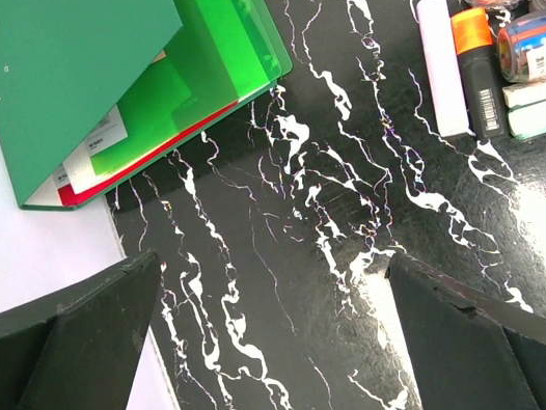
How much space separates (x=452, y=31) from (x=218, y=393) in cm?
40.2

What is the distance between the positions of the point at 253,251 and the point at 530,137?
260mm

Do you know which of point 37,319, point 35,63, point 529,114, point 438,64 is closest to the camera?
point 37,319

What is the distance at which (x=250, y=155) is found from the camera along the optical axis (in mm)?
410

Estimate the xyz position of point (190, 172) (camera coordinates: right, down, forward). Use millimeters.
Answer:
(-88, -35, 436)

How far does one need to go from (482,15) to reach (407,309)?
0.297 meters

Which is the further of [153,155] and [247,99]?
[153,155]

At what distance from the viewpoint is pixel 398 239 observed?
35.2cm

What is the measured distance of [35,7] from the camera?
38.6 centimetres

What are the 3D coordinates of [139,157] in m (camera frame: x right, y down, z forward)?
(-0.147, -0.053, 0.447)

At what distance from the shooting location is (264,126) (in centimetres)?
40.6

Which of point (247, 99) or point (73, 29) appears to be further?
point (247, 99)

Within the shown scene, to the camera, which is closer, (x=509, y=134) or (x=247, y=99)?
(x=509, y=134)

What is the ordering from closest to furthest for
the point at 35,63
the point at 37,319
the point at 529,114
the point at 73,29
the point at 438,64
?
the point at 37,319 < the point at 529,114 < the point at 438,64 < the point at 73,29 < the point at 35,63

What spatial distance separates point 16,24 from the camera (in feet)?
1.339

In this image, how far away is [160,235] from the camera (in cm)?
44.7

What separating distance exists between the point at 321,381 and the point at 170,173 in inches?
10.34

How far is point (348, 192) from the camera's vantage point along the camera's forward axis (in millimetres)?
371

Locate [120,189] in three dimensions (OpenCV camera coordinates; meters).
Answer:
(-0.176, -0.018, 0.471)

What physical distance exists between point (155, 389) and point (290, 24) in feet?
1.331

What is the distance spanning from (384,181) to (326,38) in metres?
0.148

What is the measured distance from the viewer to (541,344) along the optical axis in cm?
6.7

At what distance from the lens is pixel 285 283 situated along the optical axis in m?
0.389
